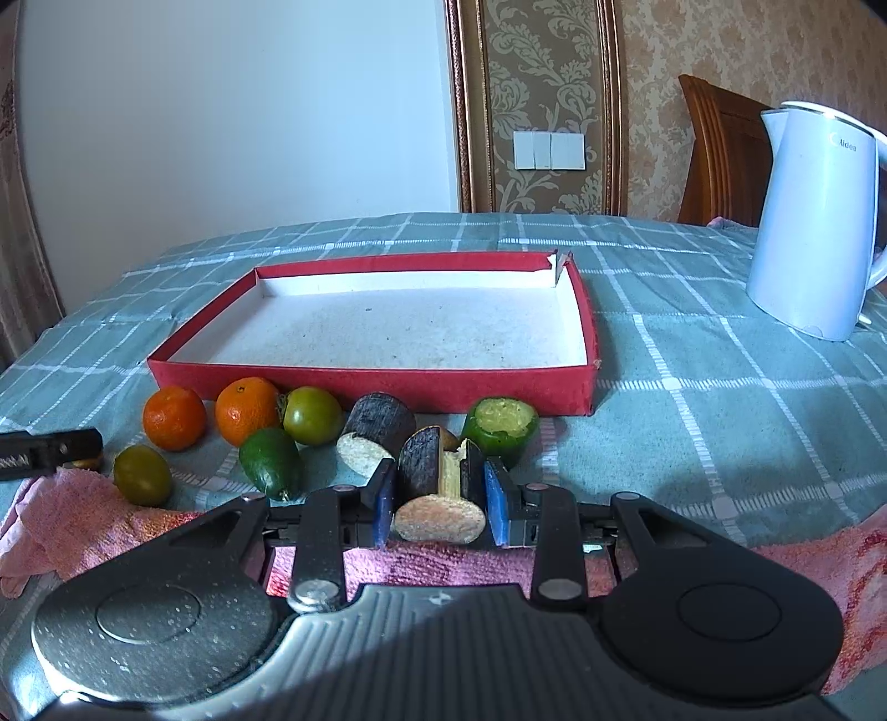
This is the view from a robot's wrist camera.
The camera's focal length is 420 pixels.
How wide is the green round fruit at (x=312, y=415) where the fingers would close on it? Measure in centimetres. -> about 3.4 centimetres
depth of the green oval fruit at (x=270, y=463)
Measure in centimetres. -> about 18.4 centimetres
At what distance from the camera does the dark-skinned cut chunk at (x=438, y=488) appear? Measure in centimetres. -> about 12.3 centimetres
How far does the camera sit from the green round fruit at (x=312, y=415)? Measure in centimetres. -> about 21.2 centimetres
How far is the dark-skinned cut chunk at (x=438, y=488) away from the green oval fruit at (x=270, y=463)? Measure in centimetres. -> about 10.2 centimetres
